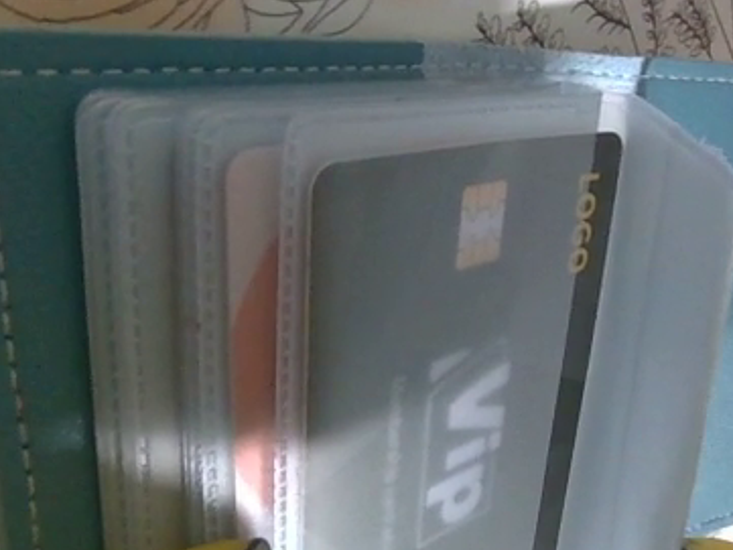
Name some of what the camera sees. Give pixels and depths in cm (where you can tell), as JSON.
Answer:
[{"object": "dark grey card", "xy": [447, 427], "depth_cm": 10.2}, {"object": "clear plastic sleeves", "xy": [660, 406]}]

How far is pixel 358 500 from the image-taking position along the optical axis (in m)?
0.10

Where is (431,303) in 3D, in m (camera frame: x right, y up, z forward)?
(0.008, -0.003, 0.094)

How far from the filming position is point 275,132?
0.08 metres

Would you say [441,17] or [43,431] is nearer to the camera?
[43,431]

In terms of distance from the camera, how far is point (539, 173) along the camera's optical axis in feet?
0.32

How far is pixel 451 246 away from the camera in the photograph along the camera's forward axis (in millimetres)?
93

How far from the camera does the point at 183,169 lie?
0.08 m

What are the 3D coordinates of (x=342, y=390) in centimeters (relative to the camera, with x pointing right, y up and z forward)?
(-0.3, -1.3, 9.0)

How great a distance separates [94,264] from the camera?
84mm

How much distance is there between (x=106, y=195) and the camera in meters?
0.08

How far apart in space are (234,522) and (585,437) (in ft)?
0.18

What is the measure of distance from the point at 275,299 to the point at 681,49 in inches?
4.25

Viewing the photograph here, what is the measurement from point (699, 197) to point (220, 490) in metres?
0.07

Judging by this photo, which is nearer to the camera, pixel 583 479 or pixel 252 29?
pixel 252 29

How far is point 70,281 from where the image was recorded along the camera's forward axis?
0.09 m
